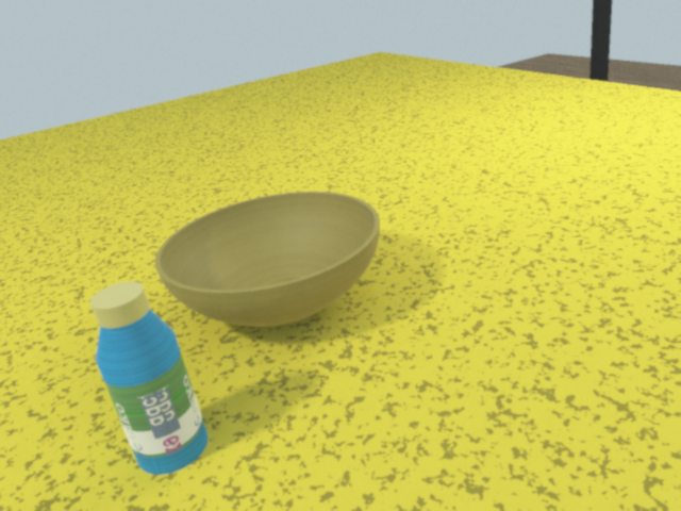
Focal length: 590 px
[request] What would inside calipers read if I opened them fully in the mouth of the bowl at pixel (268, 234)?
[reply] ~0.19 m.
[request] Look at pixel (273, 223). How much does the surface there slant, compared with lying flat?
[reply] ~59 degrees.
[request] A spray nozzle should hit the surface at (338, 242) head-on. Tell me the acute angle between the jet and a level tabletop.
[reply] ~45 degrees.
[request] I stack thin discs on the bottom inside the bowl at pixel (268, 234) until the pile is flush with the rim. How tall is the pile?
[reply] ~0.07 m.
